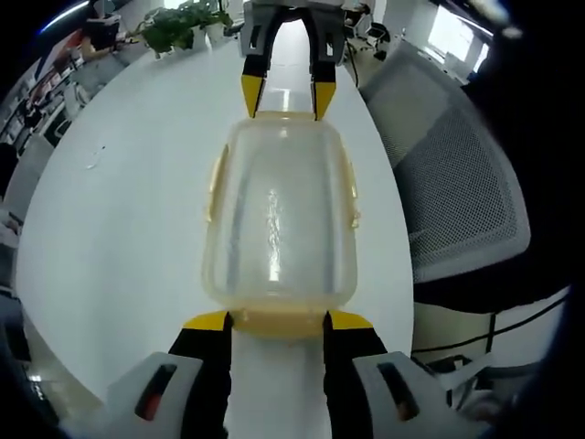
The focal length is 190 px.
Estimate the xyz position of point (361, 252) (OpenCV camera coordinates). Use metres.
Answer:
(0.088, 0.036, 0.214)

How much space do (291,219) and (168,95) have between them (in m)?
0.465

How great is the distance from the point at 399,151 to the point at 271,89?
11.23 inches

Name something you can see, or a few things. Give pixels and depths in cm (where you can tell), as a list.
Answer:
- yellow end latch (280, 327): 11.7 cm
- clear plastic container (280, 220)
- grey mesh office chair (457, 184)
- white table (118, 210)

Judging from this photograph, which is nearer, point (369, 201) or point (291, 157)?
point (291, 157)

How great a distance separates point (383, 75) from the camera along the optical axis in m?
0.302

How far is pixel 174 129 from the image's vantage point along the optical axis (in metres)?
0.289

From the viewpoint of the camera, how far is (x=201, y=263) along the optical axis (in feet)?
0.663

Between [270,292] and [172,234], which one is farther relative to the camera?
[172,234]

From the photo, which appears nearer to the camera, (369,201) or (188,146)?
(369,201)

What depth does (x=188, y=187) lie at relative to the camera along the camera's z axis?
0.786 ft

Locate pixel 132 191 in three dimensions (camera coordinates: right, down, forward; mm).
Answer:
(-246, -49, 237)

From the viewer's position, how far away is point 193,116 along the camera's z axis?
30.2 cm

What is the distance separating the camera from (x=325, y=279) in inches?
6.92

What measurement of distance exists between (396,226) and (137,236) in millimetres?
351

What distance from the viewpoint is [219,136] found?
0.278 meters

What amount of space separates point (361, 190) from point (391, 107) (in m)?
0.240

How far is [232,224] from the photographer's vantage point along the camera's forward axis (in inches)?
7.46
